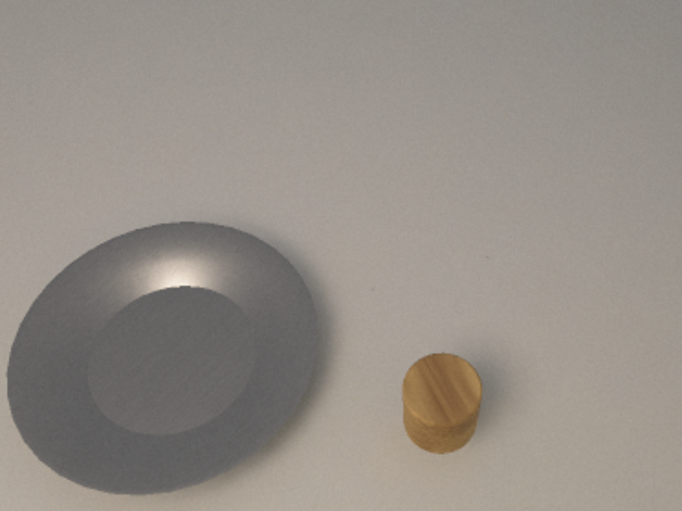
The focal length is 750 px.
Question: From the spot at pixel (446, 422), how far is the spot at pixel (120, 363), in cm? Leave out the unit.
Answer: 17.5

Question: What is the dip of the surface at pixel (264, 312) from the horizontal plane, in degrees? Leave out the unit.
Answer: 26

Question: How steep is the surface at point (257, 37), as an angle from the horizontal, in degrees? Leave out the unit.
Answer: 0

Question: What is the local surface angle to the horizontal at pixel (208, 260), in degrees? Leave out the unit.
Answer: 23

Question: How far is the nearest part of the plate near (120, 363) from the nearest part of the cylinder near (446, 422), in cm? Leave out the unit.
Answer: 4.7

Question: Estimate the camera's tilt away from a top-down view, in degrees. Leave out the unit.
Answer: 35

